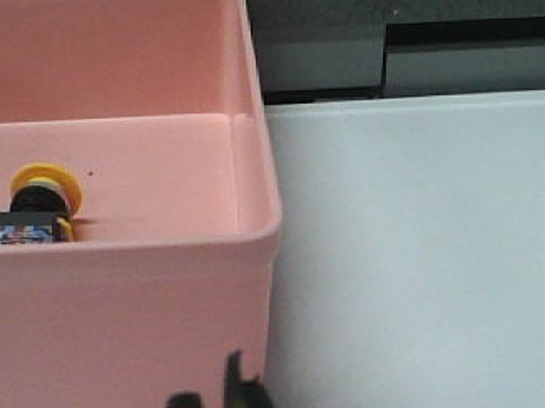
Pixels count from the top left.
**How far is the spot at x=353, y=49 from me, looking through this camera?**
I'd estimate 58.6 cm.

**Please identify which of the button at x=35, y=208 and the spot at x=178, y=328 is nearest the camera.**
The spot at x=178, y=328 is in front.

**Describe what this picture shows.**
A pink bin with a yellow-and-black object inside sits next to a plain white surface, with dark gripper tips blurred at the bottom edge.

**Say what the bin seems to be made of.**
It seems to be made of smooth plastic.

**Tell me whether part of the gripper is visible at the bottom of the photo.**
Yes, it's visible.

